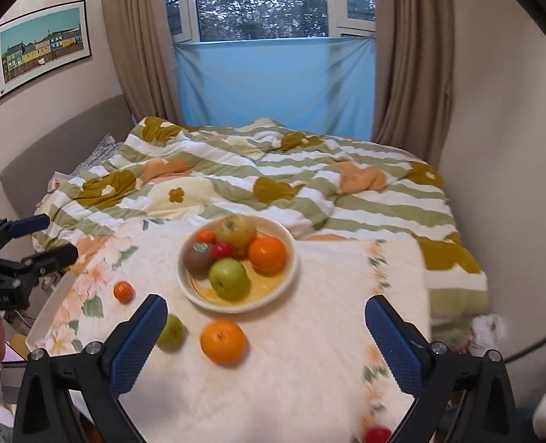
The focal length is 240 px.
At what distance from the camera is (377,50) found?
3.054ft

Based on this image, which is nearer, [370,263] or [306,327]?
[306,327]

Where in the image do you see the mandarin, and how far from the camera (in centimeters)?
(124, 291), 32.6 centimeters

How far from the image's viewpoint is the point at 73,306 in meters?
0.316

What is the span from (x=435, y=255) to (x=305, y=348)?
44.0 centimetres

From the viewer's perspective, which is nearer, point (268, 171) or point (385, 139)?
point (268, 171)

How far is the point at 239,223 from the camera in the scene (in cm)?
37.6

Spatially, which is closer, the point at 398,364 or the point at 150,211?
the point at 398,364

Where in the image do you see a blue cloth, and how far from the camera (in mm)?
(276, 85), 1332 mm

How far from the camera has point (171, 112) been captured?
1.410 metres

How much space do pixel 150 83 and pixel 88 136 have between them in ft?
1.788

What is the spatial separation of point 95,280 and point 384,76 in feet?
4.897

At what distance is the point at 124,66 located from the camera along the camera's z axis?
115.0 centimetres

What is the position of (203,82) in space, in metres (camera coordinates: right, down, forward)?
(-0.476, -0.990, 1.393)

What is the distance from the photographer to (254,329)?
1.002 ft

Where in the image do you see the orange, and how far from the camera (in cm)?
[223, 341], 24.9 cm

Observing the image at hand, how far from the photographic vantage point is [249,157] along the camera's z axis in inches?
42.31

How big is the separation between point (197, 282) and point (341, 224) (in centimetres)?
50.8

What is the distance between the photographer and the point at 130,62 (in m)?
1.139

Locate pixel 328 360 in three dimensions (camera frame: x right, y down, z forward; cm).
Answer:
(7.5, 18.3, 26.5)
